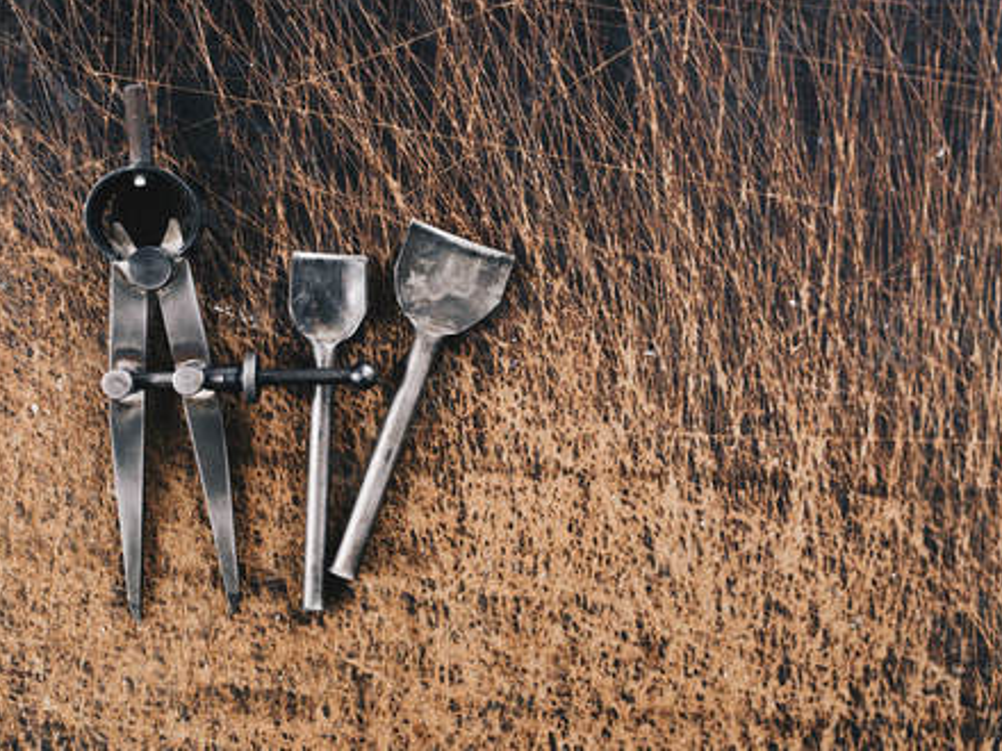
Operator: Please estimate how far the silver metal tool at [162, 269] lies from the polished steel blade at [128, 422].
A) 36 millimetres
B) 24 millimetres
C) 52 millimetres
D) 75 millimetres
Robot: C
Operator: Can you tell if the metal tool shaft at [385, 456] is more than 200 millimetres away from the camera?
A) Yes
B) No
Robot: A
Operator: How far away does the surface at [531, 76] sit from the point where this was shot?
A) 347 millimetres
B) 178 millimetres
Robot: A
Operator: From the camera, how far is the silver metal tool at [162, 269]?
A) 324 millimetres
B) 928 millimetres
C) 549 millimetres
Robot: A
Operator: Find the depth of the polished steel blade at [128, 422].
A) 329 millimetres
B) 157 millimetres
Robot: A
Operator: How far is the metal tool shaft at [385, 456] located from the surface at [335, 633]?
A) 39 millimetres
B) 114 millimetres
C) 67 millimetres
Robot: C
